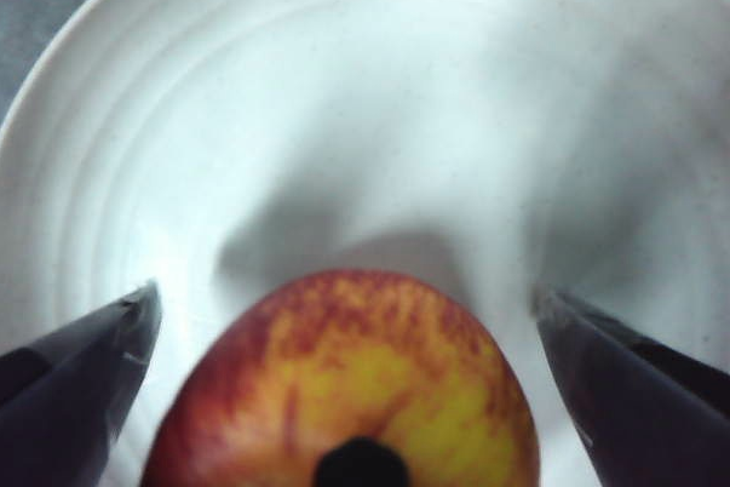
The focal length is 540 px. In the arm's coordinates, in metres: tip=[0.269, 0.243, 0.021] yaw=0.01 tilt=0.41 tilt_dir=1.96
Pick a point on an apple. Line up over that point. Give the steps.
Apple: at (357, 377)
Where the gripper would land: (351, 300)
Error right in the picture ≈ 0.009 m
Error up in the picture ≈ -0.001 m
Picture right, in the arm's axes = (cos(yaw), sin(yaw)) = (cos(0.01), sin(0.01)) = (1.000, 0.010)
Picture up, in the arm's axes = (-sin(yaw), cos(yaw)) = (-0.010, 1.000)
Move = error right × picture right + error up × picture up = 0.009 × (1.000, 0.010) + (-0.001) × (-0.010, 1.000) = (0.009, -0.001) m
New position = tip + move = (0.269, 0.243) + (0.009, -0.001) = (0.278, 0.242) m
Length of the move = √(0.009² + (-0.001)²) = 0.009 m
Lined up already (within 0.02 m)? 0.009 < 0.02, so yes
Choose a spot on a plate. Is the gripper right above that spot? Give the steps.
Plate: at (470, 98)
Where the gripper would land: (351, 300)
Error right in the picture ≈ 0.027 m
Error up in the picture ≈ 0.050 m
Picture right, in the arm's axes = (cos(yaw), sin(yaw)) = (cos(0.01), sin(0.01)) = (1.000, 0.010)
Picture up, in the arm's axes = (-sin(yaw), cos(yaw)) = (-0.010, 1.000)
Move = error right × picture right + error up × picture up = 0.027 × (1.000, 0.010) + 0.050 × (-0.010, 1.000) = (0.026, 0.050) m
New position = tip + move = (0.269, 0.243) + (0.026, 0.050) = (0.295, 0.293) m
Length of the move = √(0.026² + 0.050²) = 0.056 m
Lined up (within 0.02 m)? 0.056 ≥ 0.02, so no
